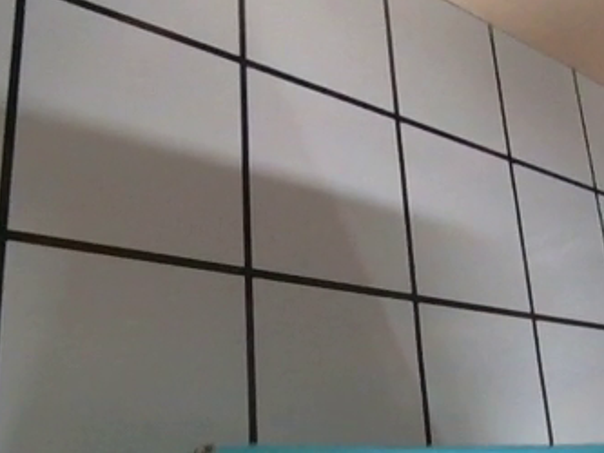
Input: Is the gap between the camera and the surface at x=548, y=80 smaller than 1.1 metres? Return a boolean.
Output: True
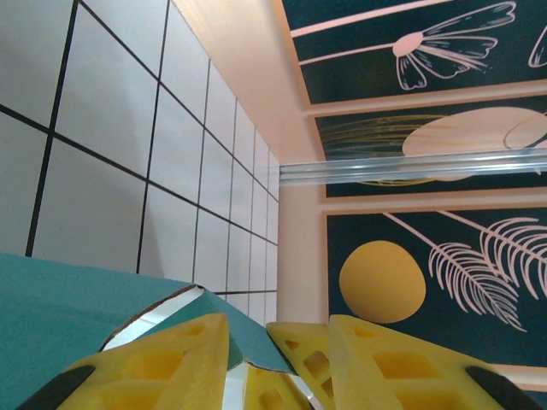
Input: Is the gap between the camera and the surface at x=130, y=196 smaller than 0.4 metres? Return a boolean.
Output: True
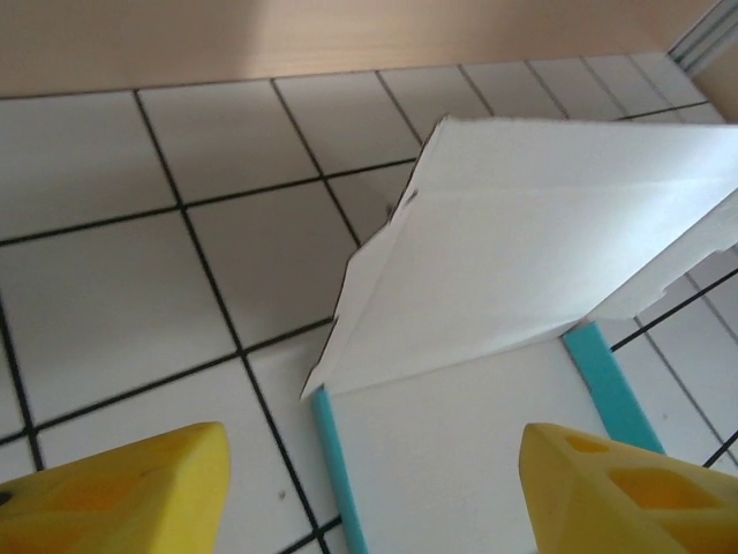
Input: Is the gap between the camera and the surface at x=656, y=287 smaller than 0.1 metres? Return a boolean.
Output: False
